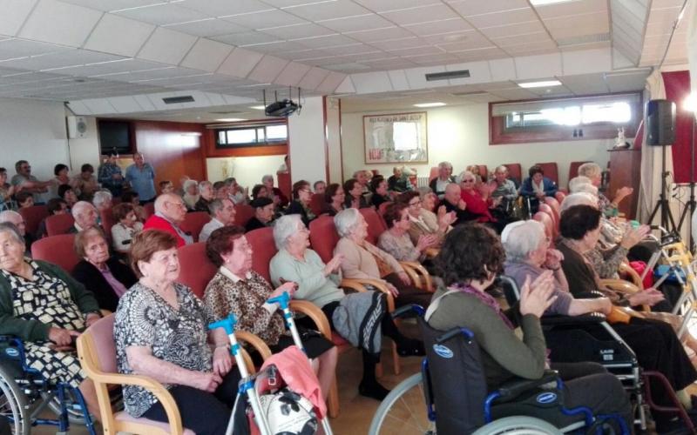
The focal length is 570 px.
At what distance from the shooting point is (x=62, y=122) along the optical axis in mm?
9352

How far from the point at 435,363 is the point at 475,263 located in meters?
0.38

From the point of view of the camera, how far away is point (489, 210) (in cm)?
711

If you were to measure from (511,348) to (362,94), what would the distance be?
6868 millimetres

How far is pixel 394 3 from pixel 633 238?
7.97 ft

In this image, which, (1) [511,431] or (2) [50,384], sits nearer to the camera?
(1) [511,431]

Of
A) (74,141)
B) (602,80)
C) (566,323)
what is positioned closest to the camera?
(566,323)

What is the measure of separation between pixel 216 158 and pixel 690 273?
39.0 feet

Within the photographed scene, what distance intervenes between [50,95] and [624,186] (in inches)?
323

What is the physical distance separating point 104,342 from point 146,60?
11.8ft

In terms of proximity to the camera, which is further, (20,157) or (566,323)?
(20,157)

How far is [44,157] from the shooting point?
29.6 feet

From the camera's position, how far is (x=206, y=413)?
2.05 metres

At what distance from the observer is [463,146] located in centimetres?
1175

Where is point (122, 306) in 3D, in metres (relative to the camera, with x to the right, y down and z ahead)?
(-0.86, 0.34, 2.15)

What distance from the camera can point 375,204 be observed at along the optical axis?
7.51 m

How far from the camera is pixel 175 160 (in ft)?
41.7

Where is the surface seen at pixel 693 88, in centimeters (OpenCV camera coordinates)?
(126, -47, 206)

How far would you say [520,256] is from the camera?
2678 mm

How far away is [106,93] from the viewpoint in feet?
27.7

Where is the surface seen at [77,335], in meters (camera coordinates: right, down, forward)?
(-1.27, 0.55, 2.65)

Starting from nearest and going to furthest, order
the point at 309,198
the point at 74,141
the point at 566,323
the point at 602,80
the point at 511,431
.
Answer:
the point at 511,431 < the point at 566,323 < the point at 309,198 < the point at 602,80 < the point at 74,141
